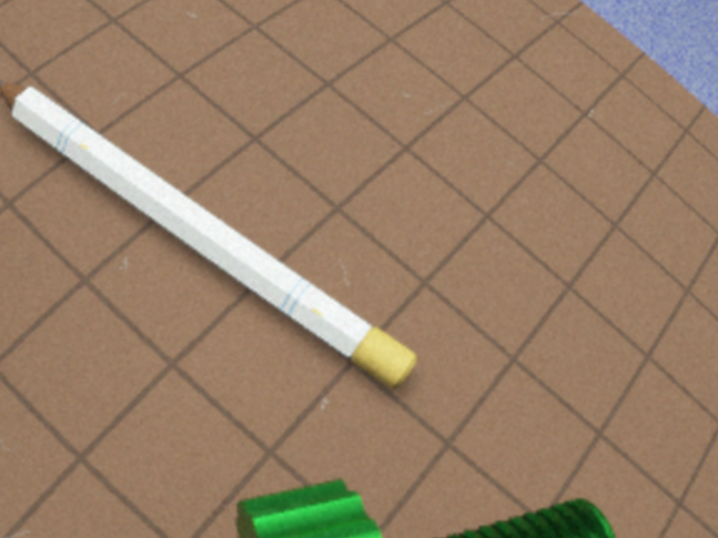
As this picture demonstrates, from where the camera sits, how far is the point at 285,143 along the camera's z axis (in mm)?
191

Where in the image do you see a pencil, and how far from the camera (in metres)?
(213, 237), 0.165 metres

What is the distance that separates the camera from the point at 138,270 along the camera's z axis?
0.547 feet

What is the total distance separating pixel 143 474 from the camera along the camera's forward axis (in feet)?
0.482

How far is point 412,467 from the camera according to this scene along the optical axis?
16.0 centimetres

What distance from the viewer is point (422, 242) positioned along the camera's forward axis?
187 mm
